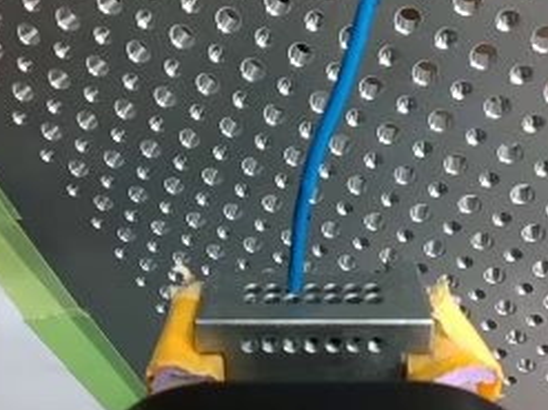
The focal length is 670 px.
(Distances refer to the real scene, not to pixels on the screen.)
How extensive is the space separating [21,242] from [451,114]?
22.8cm

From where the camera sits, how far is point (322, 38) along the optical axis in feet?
0.778

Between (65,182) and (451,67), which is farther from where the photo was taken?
(65,182)

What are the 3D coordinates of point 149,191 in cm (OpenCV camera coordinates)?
(-5.6, -0.6, 30.5)

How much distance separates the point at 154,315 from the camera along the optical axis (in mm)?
363

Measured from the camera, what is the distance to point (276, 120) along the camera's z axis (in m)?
0.267

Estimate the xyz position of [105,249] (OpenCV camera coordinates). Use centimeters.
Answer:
(-8.4, 2.2, 33.7)

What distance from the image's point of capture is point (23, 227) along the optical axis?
1.122 ft

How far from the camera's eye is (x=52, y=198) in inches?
12.74

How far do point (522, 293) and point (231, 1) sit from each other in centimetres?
17.4

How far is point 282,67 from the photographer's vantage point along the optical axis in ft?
0.815

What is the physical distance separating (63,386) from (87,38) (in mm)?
260

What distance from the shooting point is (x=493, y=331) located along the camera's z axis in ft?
1.009

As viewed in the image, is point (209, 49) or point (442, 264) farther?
point (442, 264)

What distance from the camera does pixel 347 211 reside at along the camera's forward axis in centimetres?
28.5

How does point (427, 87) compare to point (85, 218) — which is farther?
point (85, 218)

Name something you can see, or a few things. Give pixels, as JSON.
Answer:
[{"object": "blue cable", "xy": [316, 167]}]

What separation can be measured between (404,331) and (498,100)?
0.148m
